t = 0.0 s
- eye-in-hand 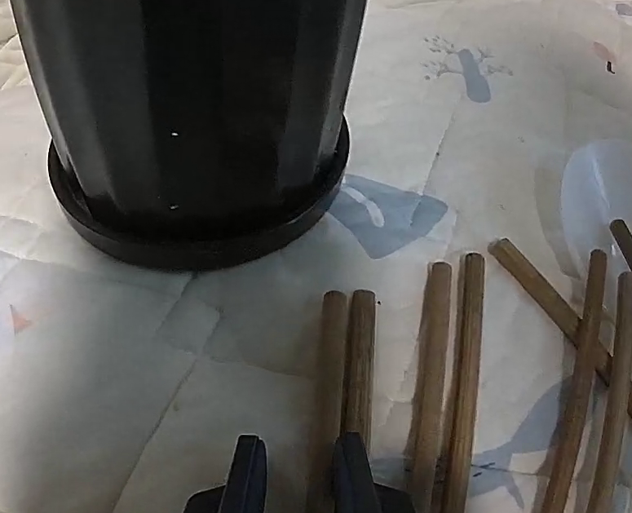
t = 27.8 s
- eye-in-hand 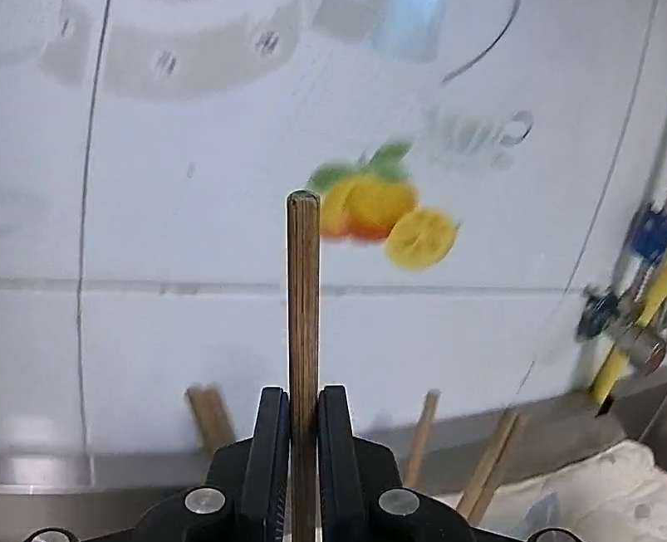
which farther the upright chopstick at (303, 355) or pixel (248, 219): Pixel (248, 219).
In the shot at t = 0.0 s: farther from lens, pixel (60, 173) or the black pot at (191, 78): Pixel (60, 173).
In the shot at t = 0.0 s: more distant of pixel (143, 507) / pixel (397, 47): Pixel (397, 47).
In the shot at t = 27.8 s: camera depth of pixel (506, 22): 23.7 cm.
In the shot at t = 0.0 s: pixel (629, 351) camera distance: 15.3 cm.
